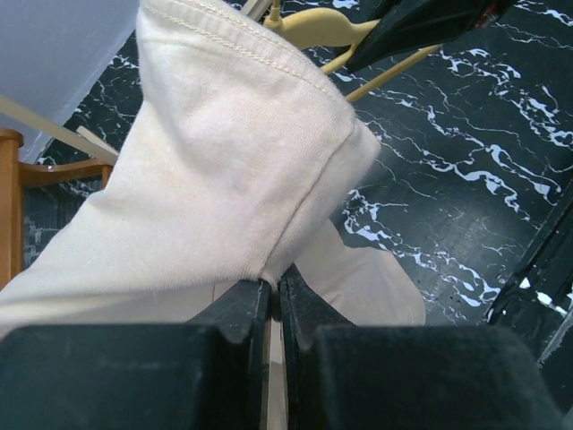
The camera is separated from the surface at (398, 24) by 8.0 in.
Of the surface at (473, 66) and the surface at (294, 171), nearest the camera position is the surface at (294, 171).
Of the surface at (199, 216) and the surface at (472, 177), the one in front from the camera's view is the surface at (199, 216).
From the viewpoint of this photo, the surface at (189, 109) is 5.1 in away.
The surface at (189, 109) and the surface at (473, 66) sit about 20.4 in from each other.
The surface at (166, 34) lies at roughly 5.1 in from the camera.
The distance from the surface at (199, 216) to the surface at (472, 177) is 18.1 in.
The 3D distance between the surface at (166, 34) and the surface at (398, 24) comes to 5.5 in.
